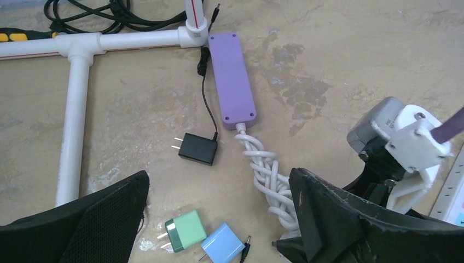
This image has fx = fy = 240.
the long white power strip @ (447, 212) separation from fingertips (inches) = 13.9
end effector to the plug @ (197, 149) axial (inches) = 5.0
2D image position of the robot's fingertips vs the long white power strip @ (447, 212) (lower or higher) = higher
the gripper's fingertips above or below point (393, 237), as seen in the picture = above
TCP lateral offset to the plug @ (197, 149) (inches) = left: 1.8
